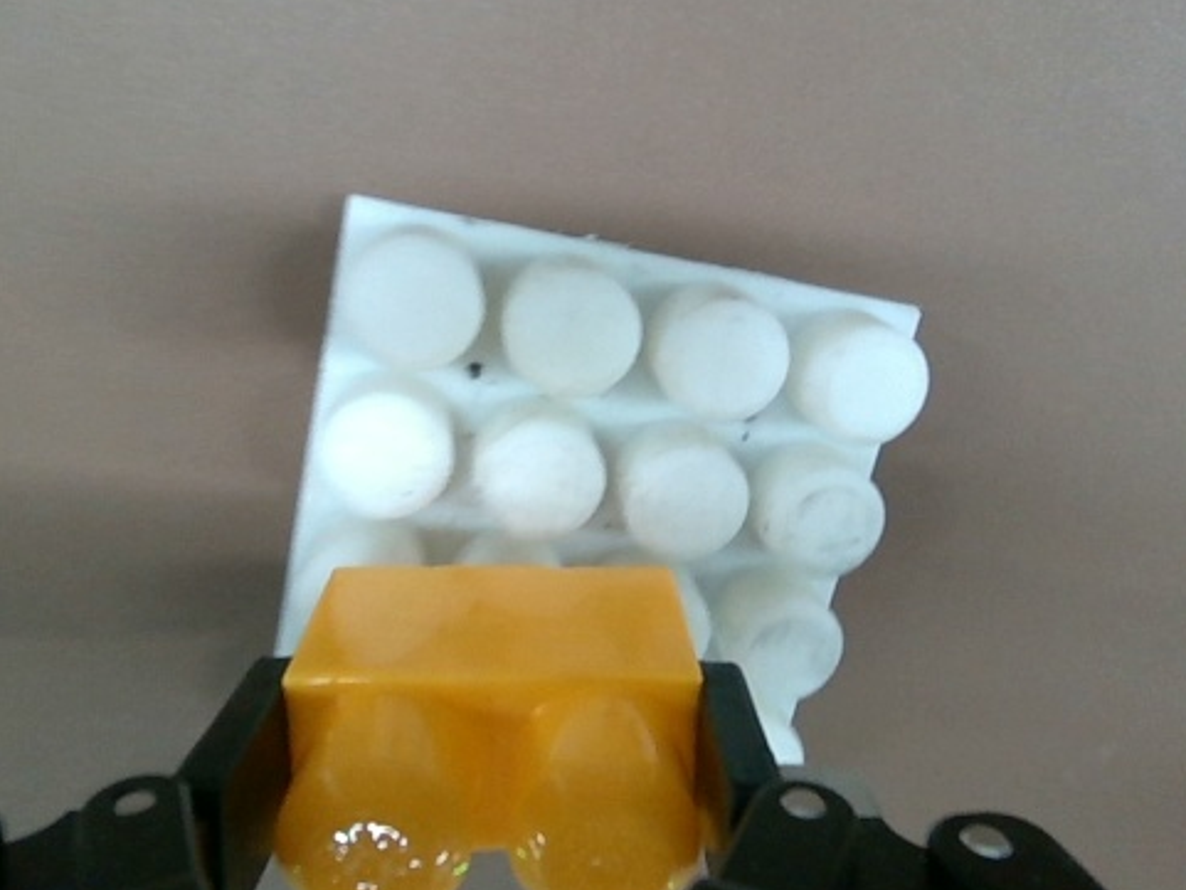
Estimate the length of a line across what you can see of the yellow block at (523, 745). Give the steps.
True size ≈ 5.8 cm
Edges: (292, 745), (694, 745)
Size in pixels = 694 - 292 = 402 px
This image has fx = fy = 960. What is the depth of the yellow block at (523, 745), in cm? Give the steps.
Distance from the camera = focal length × true size / size in pixels = 960 × 5.8 / 402 = 13.9 cm
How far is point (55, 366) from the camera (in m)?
0.200
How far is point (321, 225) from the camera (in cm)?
19.9
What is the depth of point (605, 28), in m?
0.194
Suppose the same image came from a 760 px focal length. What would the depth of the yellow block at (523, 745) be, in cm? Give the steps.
Distance from the camera = focal length × true size / size in pixels = 760 × 5.8 / 402 = 11.0 cm
